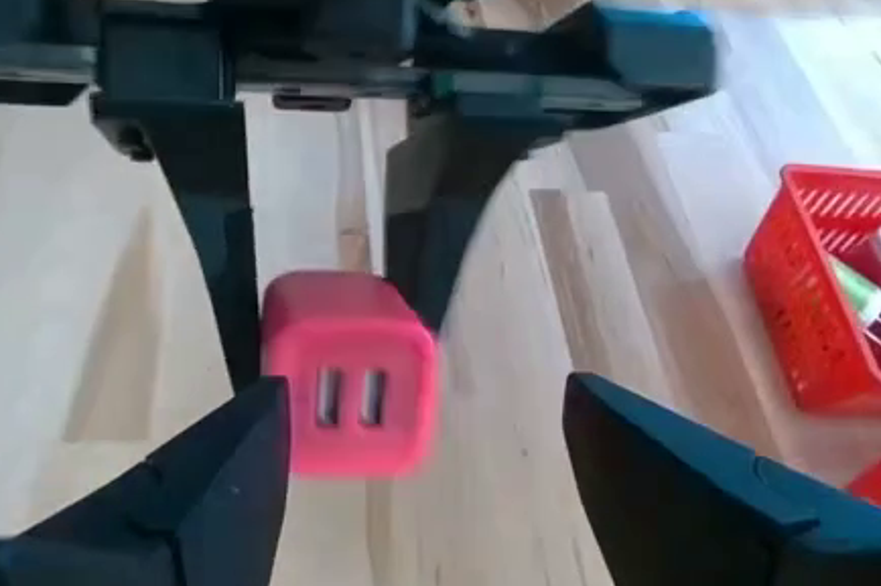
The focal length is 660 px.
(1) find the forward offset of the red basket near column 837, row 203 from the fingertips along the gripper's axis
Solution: Estimated 21.8 cm.
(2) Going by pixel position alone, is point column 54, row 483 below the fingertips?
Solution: Yes.
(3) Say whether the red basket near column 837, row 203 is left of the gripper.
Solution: No.
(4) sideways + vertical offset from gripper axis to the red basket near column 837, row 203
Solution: Go 21.5 cm right and 2.0 cm down.
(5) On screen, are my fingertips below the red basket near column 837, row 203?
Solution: Yes.
